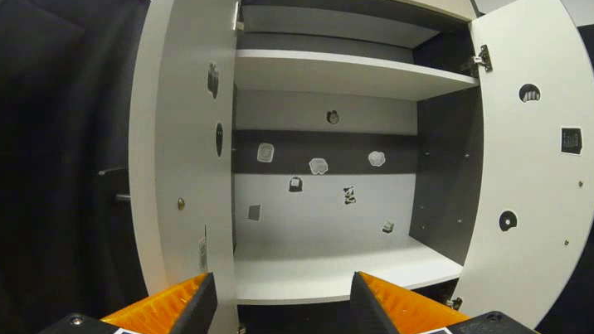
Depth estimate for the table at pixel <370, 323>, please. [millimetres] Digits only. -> Table not visible
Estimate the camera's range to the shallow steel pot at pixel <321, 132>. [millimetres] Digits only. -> Not in view
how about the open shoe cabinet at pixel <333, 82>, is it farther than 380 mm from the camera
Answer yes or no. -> Yes
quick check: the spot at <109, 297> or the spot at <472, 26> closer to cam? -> spot at <472, 26>
